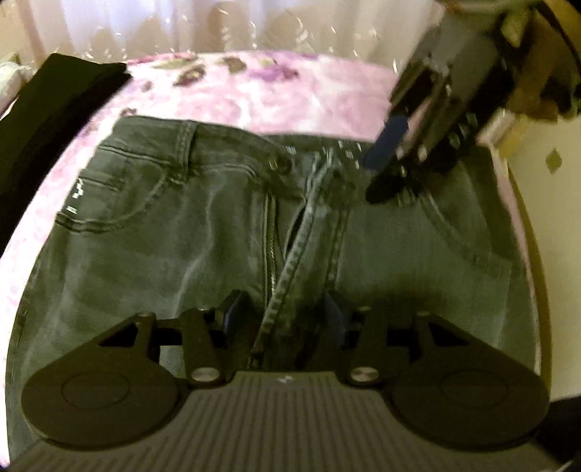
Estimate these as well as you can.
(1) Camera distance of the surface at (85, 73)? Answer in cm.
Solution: Maybe 25.9 centimeters.
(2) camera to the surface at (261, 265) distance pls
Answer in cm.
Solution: It's 15.6 centimeters away.
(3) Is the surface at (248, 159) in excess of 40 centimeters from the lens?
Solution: nope
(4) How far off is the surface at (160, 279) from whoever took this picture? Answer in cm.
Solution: The depth is 15.3 centimeters.
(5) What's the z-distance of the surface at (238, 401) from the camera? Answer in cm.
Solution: The surface at (238, 401) sits about 5.3 centimeters away.
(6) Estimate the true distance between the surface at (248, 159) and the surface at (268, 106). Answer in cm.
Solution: Approximately 11.7 centimeters.
